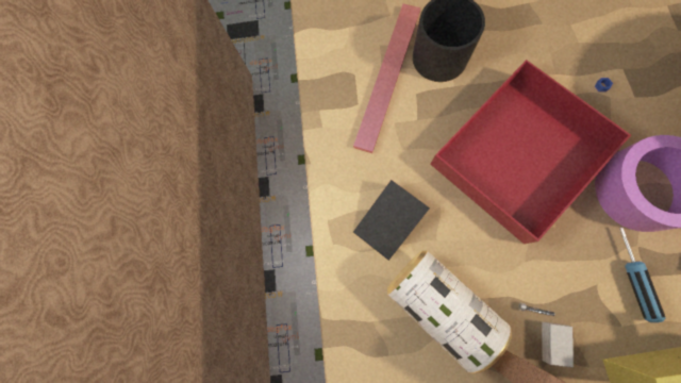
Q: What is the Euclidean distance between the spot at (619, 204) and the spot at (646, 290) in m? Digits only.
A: 0.10
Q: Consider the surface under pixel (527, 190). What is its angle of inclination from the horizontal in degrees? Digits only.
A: 0
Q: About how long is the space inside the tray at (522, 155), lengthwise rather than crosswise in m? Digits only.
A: 0.17
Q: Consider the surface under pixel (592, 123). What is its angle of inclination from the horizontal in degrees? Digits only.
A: 90
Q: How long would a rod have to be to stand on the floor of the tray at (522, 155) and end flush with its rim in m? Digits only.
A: 0.04
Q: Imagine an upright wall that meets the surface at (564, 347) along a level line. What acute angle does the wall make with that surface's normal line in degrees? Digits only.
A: 0
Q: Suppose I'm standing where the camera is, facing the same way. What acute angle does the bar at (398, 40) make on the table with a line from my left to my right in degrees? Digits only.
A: 71
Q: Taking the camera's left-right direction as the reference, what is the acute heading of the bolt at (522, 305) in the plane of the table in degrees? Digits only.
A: 13
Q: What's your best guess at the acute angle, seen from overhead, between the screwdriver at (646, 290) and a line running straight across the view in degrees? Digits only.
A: 79
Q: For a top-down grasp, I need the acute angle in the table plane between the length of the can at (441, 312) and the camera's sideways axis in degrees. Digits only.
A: 44
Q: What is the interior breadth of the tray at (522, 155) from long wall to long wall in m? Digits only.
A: 0.14
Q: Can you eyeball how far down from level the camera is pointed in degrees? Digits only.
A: 77
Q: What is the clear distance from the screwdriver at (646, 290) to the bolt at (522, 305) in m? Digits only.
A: 0.09
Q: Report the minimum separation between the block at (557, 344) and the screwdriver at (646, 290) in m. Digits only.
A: 0.08
